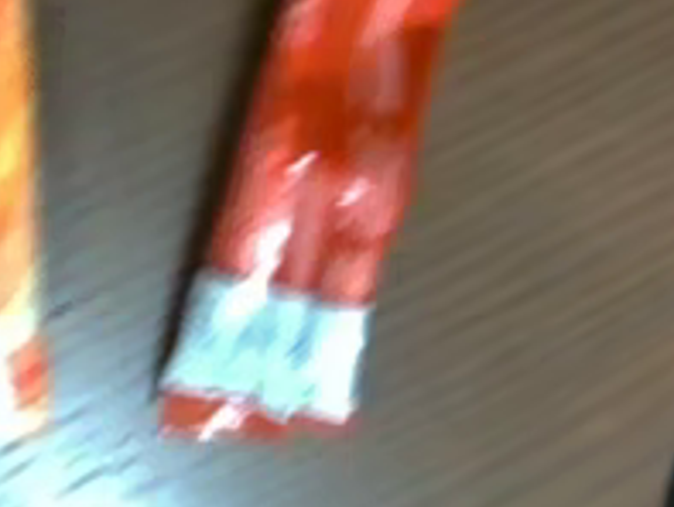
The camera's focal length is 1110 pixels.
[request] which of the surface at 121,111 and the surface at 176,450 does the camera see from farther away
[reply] the surface at 176,450
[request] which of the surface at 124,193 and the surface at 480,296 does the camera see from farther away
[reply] the surface at 480,296
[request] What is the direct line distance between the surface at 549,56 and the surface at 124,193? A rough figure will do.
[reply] roughly 8 centimeters
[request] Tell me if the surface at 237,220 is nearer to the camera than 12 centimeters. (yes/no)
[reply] no
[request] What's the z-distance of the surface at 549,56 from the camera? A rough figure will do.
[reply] roughly 20 centimeters
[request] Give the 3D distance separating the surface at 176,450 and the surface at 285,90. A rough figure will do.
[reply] roughly 7 centimeters
